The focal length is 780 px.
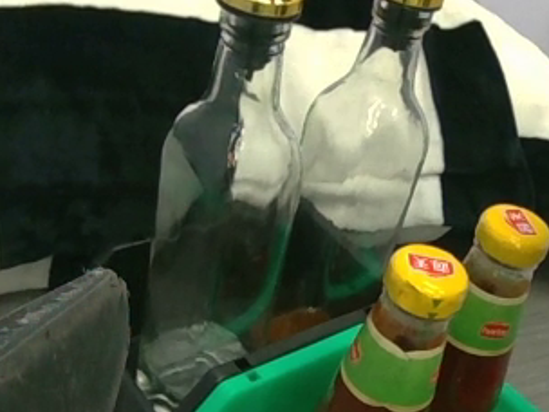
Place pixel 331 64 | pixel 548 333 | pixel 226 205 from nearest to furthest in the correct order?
pixel 226 205, pixel 331 64, pixel 548 333

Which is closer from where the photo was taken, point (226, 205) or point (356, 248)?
point (226, 205)

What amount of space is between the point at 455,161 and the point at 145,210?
0.215m

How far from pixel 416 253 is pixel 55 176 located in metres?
0.237

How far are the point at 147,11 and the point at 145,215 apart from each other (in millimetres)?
121

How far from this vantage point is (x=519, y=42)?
59.2 centimetres

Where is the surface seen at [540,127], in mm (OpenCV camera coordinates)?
(199, -59, 563)

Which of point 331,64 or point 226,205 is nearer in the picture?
point 226,205

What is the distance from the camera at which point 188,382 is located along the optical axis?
0.416m

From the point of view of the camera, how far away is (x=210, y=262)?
371 millimetres

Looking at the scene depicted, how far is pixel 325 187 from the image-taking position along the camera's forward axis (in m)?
0.408

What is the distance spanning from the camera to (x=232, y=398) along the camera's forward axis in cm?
38.5

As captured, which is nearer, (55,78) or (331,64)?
(55,78)

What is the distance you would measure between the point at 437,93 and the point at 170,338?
25.5 cm

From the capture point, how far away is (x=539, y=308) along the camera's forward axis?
1.988ft

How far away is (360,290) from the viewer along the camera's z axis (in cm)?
44.7

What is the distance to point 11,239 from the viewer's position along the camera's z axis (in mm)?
462

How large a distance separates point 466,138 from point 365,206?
161 mm

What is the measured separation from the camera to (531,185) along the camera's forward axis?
1.838 ft

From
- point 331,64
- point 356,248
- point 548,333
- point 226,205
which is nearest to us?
point 226,205

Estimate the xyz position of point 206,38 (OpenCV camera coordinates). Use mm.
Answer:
(-40, -102, 486)

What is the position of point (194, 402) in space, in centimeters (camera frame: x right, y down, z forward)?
(-3.8, 9.6, 39.3)

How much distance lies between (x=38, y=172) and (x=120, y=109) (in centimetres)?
5.7
